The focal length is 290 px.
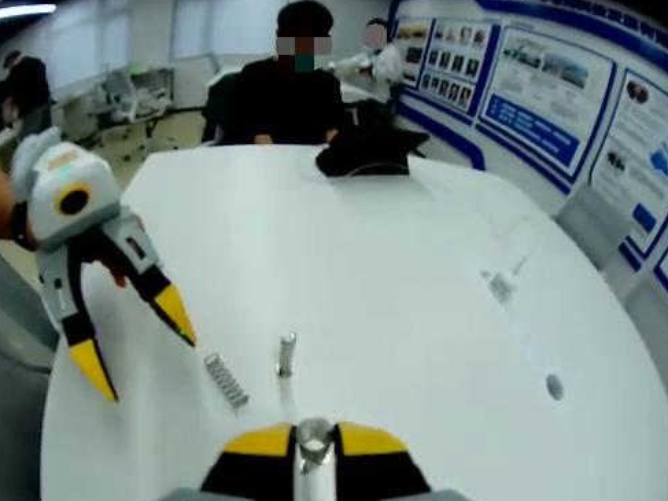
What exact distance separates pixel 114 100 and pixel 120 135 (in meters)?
0.738

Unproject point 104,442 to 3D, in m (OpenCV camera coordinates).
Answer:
(-0.191, 0.153, 0.142)

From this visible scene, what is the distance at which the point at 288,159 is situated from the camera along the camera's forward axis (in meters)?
0.610

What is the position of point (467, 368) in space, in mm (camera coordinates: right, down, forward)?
(150, 125, 277)

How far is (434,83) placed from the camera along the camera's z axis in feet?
9.379

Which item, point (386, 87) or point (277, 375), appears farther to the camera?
point (386, 87)

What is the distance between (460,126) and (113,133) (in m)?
4.222

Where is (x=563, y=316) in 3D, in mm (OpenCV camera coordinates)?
(416, 100, 390)

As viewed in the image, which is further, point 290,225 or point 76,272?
point 290,225

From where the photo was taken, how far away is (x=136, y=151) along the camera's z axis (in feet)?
7.945

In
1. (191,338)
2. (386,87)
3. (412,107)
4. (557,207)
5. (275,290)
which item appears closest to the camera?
(191,338)

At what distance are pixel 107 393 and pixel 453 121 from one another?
10.782 feet

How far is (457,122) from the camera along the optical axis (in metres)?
2.627

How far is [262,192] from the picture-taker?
481mm

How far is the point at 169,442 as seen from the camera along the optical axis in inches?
6.47

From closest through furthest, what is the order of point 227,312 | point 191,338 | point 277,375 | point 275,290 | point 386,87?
point 191,338 → point 277,375 → point 227,312 → point 275,290 → point 386,87

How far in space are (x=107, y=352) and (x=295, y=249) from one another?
0.261 m

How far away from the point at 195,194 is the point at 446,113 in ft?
10.163

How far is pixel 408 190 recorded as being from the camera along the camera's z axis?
0.598m

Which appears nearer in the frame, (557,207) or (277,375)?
(277,375)

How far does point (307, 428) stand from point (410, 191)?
1.826 feet

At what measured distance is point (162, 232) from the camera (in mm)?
358

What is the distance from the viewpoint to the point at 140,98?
5.996 ft
